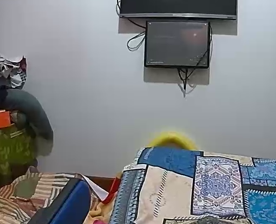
In three-dimensional space, how far apart are the patchwork bedspread @ (263, 206) and the point at (37, 115)?

Between the patchwork bedspread @ (263, 206) and the point at (37, 115), the distance is 1.46 m.

So which is further, the patchwork bedspread @ (263, 206) or the point at (101, 67)?

Of the two, the patchwork bedspread @ (263, 206) and the point at (101, 67), the farther is the point at (101, 67).

Need depth of the point at (68, 10) from the camera.

In this image, the depth of the point at (68, 10) is roughly 1.68 m.

Estimate the camera's range to the point at (153, 90).

The distance from the camera to the point at (153, 90) is 1.64 m.

Report the depth value at the point at (37, 115).

The distance between the lens and the point at (37, 115) is 1.65 m.

Guess how far the point at (134, 154) is from the lens.

As far as I can tell, the point at (134, 154) is 1.73 m from the camera.

